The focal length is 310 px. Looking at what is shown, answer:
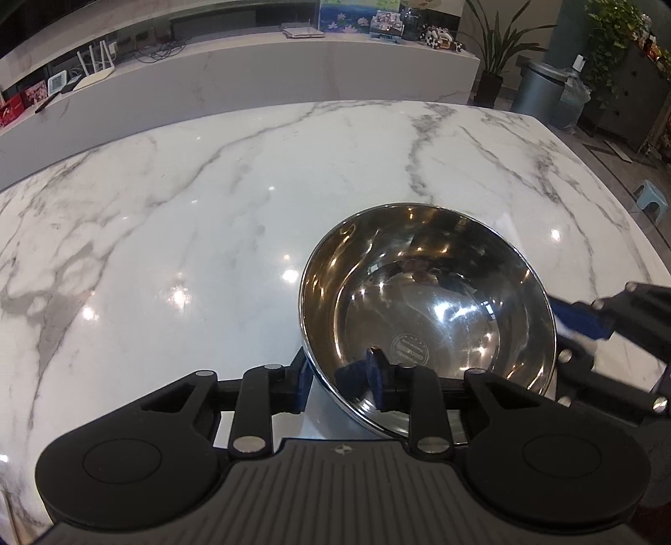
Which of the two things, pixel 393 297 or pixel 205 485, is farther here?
pixel 393 297

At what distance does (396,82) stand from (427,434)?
59.37 inches

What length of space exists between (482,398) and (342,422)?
4.41 inches

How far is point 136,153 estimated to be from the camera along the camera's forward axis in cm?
30.3

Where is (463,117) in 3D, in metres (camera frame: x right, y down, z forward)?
(0.192, -0.255, 0.419)

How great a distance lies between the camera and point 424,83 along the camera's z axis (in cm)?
124.5

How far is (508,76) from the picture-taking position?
1.46 metres

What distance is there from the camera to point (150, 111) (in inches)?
39.01

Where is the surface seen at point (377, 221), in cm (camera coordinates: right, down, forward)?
(1.9, -3.1, 16.5)

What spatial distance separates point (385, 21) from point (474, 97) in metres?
0.69

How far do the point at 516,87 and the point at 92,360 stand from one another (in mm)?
2297

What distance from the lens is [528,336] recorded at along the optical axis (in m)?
0.14

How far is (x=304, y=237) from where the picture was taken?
0.799 ft

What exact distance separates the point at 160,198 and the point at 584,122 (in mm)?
2773

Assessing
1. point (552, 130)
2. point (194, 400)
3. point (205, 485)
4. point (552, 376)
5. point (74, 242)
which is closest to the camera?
point (205, 485)

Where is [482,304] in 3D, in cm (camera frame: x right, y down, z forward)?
(8.3, 1.5, 17.1)

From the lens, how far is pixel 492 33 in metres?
1.12

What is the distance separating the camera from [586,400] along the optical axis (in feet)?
0.35

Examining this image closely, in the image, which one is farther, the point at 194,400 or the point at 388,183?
the point at 388,183

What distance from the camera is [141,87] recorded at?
89.2 cm

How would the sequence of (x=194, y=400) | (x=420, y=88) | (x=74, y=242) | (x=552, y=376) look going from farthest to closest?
1. (x=420, y=88)
2. (x=74, y=242)
3. (x=552, y=376)
4. (x=194, y=400)

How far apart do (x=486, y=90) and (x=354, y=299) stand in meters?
1.78
